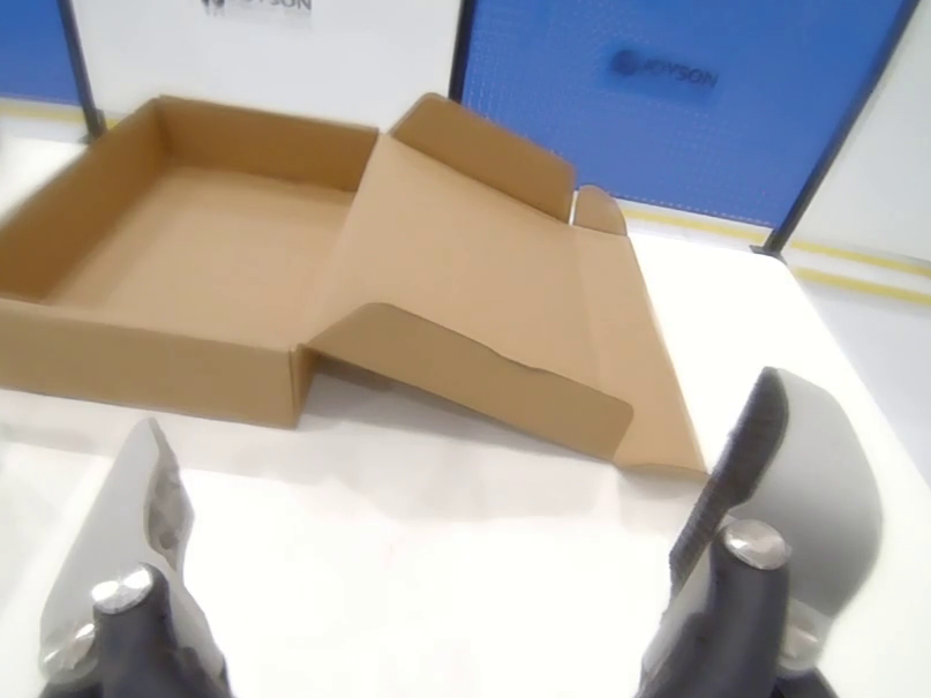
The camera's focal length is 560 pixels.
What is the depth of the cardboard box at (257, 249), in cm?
42.8
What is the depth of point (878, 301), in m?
2.353
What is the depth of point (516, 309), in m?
0.407
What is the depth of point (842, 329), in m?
2.139
